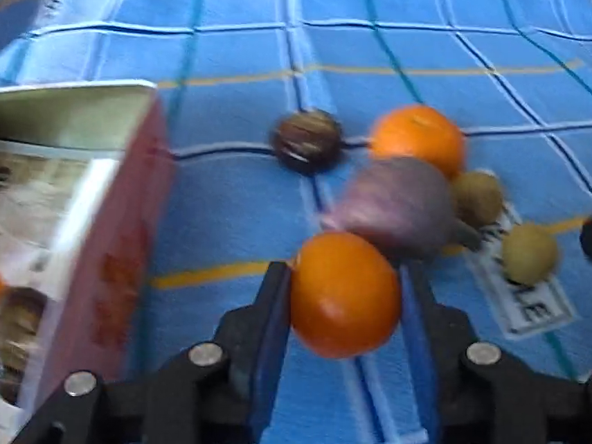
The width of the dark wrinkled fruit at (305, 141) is 3.5 centimeters.
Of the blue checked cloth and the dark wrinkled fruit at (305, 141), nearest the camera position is the dark wrinkled fruit.
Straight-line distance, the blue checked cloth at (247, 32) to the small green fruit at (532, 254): 27.3 centimeters.
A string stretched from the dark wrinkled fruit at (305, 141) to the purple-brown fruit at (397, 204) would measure 7.4 centimeters.
